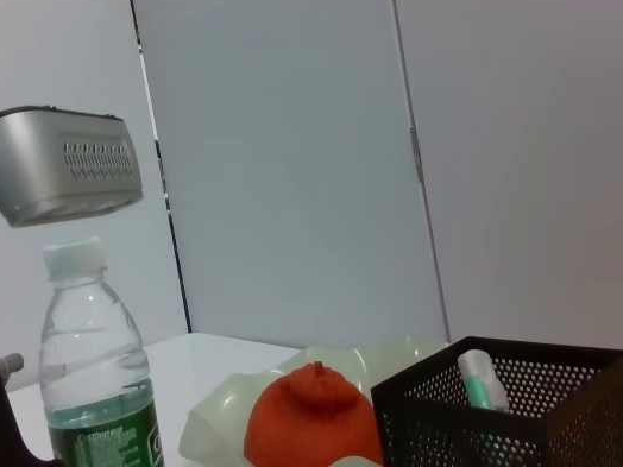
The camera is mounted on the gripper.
**Could a parallel gripper set to 7 mm close around the cap located at (74,258)? Answer yes or no.**
no

**How long do you think the cap located at (74,258) is?**
about 31 mm

